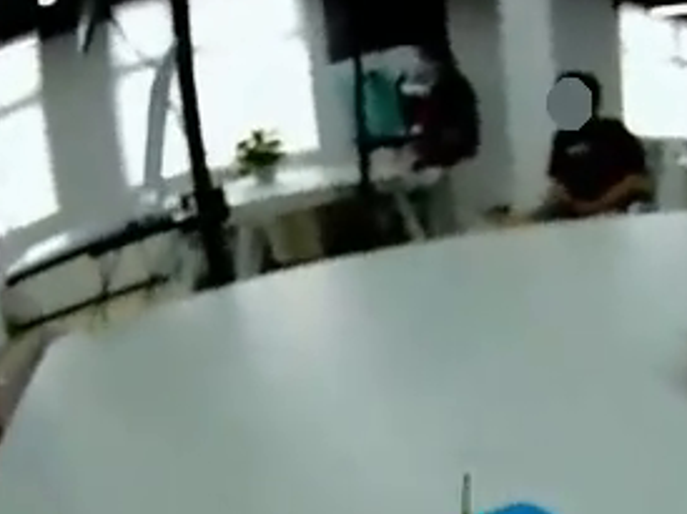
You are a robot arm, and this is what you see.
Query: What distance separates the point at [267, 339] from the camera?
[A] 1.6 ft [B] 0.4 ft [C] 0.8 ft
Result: [A]
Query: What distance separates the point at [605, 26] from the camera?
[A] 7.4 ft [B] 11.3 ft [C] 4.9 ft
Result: [B]
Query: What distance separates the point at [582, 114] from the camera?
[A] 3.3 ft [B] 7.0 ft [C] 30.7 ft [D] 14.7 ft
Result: [B]
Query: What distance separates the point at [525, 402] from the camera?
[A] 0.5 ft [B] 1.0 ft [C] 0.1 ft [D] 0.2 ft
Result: [B]
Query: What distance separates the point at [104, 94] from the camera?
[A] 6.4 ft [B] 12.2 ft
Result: [B]
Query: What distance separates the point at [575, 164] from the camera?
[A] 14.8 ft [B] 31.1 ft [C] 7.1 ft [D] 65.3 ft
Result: [C]
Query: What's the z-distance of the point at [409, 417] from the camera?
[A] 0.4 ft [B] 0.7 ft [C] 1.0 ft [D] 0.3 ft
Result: [C]
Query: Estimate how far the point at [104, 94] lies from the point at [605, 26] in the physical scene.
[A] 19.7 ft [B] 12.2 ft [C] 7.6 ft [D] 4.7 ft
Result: [B]
